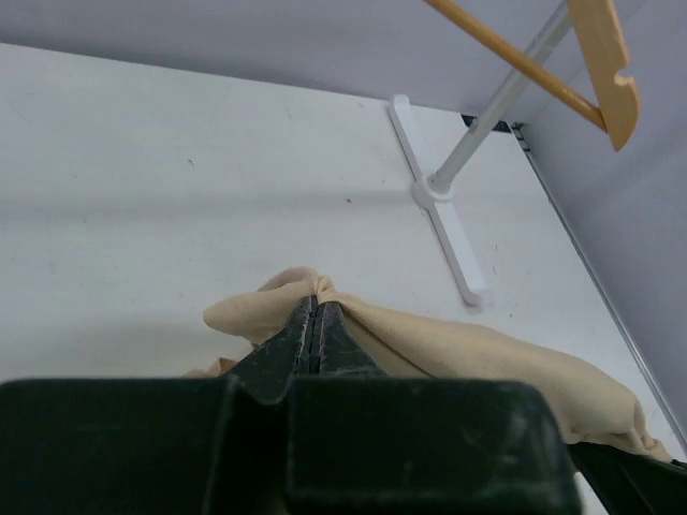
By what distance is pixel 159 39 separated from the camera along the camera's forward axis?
56.0 cm

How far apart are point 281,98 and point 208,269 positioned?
314mm

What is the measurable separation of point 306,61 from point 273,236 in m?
0.30

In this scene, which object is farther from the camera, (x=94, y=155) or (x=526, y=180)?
(x=526, y=180)

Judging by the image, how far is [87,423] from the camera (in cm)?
3.3

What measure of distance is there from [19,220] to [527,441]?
0.51 meters

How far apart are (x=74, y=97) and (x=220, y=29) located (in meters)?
0.21

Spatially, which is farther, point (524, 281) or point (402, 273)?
point (524, 281)

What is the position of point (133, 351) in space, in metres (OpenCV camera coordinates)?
(-0.188, 0.084, 0.390)

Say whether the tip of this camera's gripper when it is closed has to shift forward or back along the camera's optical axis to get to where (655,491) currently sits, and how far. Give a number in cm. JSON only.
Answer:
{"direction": "forward", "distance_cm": 12.2}

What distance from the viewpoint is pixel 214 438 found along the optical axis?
0.126 ft

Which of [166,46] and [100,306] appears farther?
[166,46]

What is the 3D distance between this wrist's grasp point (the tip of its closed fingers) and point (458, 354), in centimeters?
7.1

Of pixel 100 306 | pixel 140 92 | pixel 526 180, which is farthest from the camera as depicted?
pixel 526 180

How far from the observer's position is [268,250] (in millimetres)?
492

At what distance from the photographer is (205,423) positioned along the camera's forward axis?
3.6 centimetres

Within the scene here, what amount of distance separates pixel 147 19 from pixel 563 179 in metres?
0.73

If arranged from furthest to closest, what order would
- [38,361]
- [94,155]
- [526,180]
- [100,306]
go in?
[526,180]
[94,155]
[100,306]
[38,361]

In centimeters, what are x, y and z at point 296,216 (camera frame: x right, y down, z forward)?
(-4.8, -5.7, 53.0)

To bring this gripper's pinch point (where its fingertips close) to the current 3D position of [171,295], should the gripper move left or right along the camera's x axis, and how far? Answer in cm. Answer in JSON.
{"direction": "left", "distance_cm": 16.2}

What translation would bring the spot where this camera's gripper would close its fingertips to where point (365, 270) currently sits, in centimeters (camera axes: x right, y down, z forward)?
(4.3, -0.5, 37.4)

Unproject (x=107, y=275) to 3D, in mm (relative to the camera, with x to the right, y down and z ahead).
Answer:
(-227, 14, 417)

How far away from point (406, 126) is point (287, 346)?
630 millimetres

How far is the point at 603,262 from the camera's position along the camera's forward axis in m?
0.71

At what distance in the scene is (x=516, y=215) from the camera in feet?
2.23

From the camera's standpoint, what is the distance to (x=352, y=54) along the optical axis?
2.092 feet

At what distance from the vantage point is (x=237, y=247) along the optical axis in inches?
18.95
